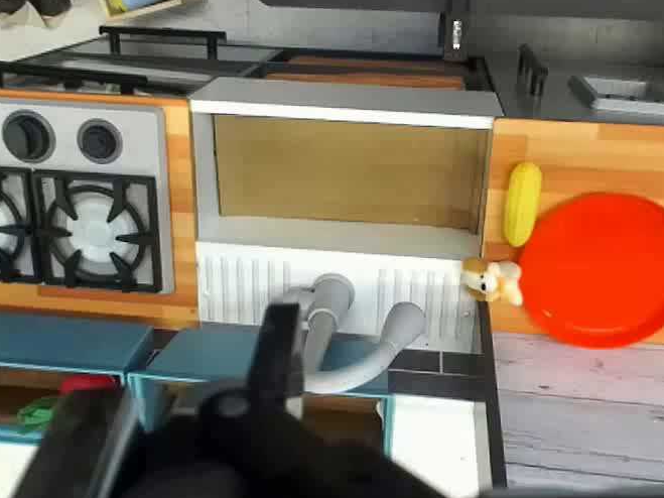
1. How far off is the small brown-and-white plush at pixel (494, 282) from the orange plate at pixel (609, 270)?
12 centimeters.
2. the depth at the orange plate at pixel (609, 270)?
77 centimeters.
3. Let me know the depth of the small brown-and-white plush at pixel (494, 282).
79 centimeters.
